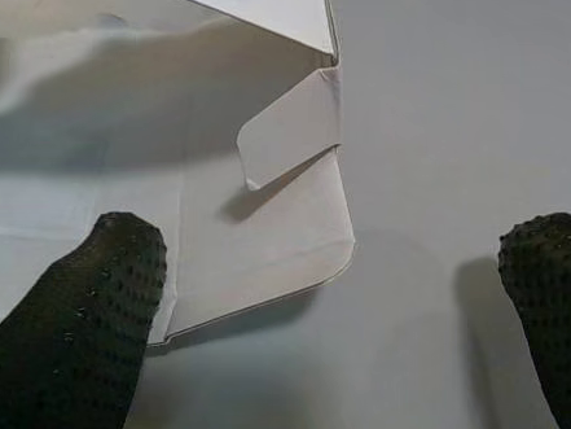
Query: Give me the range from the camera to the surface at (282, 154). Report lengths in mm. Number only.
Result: 99
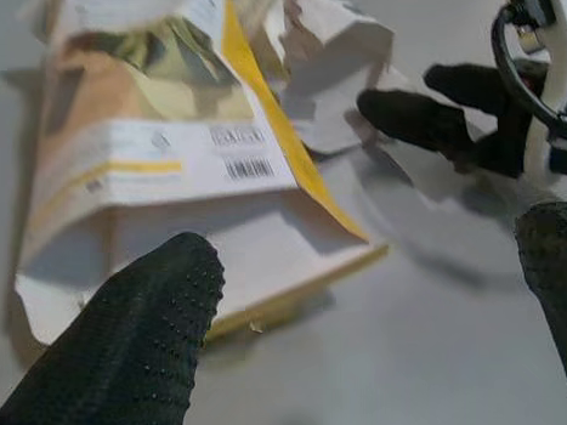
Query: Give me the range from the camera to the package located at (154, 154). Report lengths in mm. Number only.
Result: 160
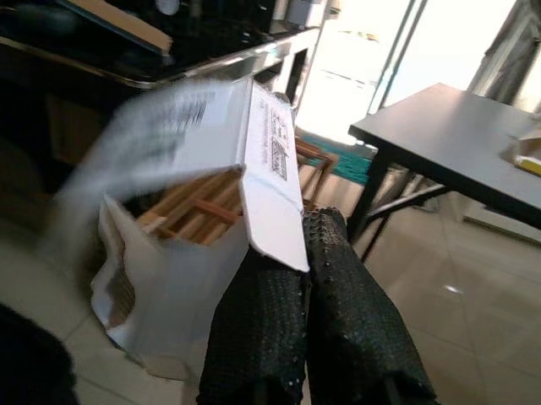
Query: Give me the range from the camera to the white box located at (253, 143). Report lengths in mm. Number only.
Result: 88
